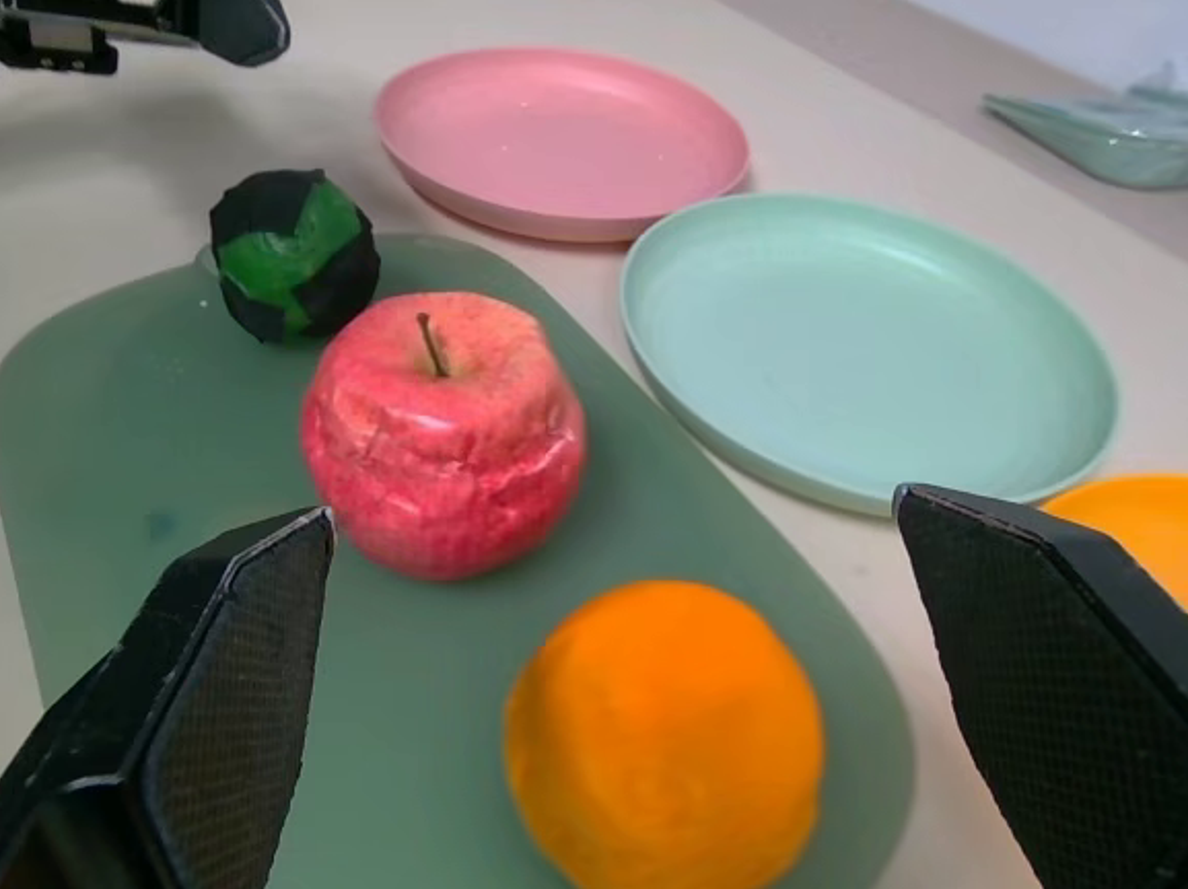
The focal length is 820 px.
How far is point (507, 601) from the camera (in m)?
0.237
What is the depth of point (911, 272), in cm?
37.4
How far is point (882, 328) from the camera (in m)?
0.353
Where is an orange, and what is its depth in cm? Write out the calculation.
Location: (666, 733)
Endpoints: (573, 613), (757, 888)
Size in pixels = √((757 - 573)² + (888 - 613)²) = 331 px
Actual size ≈ 6.4 cm
Depth = focal length · actual size / size in pixels = 820 · 6.4 / 331 = 15.9 cm
